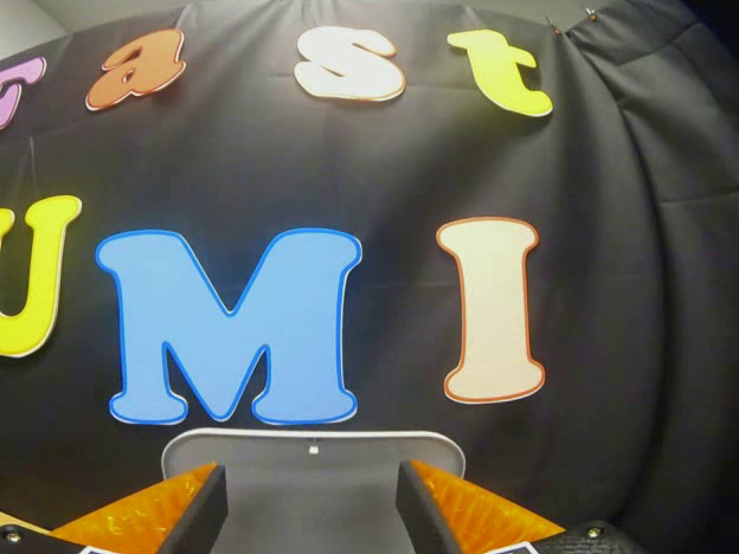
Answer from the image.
less depth (the surface at (104, 288) vs the surface at (545, 427)):
surface at (104, 288)
the surface at (104, 288) → the surface at (354, 63) length (cm):
58.3
deeper of the surface at (331, 413) and the surface at (538, 247):
surface at (538, 247)
the surface at (404, 253) depth (from camera) (cm):
50.8
the surface at (564, 497) distance from lens (cm):
49.8
depth reading for the surface at (354, 63) (cm):
56.8
est. distance the surface at (545, 427) to the surface at (331, 413) (cm):
34.4
